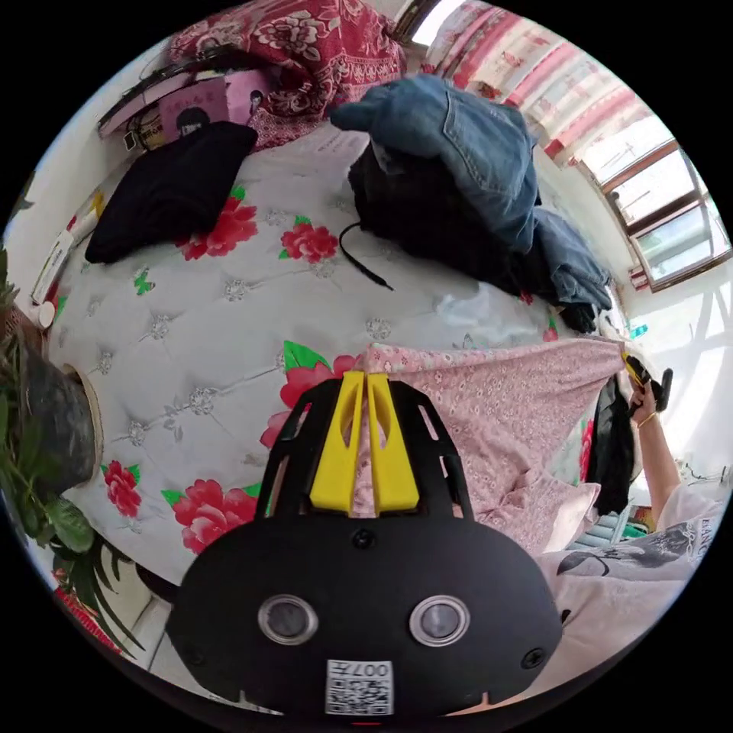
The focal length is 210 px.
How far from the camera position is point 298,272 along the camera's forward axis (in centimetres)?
25.0

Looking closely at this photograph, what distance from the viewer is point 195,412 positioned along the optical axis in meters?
0.191

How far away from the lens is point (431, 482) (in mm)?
65

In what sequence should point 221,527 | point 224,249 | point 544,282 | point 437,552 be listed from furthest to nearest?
point 544,282
point 224,249
point 221,527
point 437,552

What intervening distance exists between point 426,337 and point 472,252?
0.156 m

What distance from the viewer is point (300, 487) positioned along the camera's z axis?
0.206ft

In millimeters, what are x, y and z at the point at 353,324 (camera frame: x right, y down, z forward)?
(-19, -59, 260)

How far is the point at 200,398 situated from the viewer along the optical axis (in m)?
0.195

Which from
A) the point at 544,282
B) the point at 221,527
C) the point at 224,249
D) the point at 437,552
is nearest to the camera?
the point at 437,552

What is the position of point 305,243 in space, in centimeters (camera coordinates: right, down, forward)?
(-8.7, -17.7, 25.9)

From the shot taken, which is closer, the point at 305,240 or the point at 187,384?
the point at 187,384

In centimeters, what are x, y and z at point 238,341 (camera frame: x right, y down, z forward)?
(-14.8, -3.5, 21.7)

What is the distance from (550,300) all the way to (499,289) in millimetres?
188

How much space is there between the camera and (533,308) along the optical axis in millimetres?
399

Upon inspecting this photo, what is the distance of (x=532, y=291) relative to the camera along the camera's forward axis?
38.1cm

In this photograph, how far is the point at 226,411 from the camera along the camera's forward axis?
0.666 ft

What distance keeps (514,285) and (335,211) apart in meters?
0.365

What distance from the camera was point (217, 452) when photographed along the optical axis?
0.633 ft

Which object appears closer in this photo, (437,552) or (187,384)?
(437,552)

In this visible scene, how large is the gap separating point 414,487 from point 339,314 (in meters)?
0.228

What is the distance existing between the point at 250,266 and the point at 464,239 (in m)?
0.301

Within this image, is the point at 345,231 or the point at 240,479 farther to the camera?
the point at 345,231

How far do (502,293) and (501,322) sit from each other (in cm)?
7.1
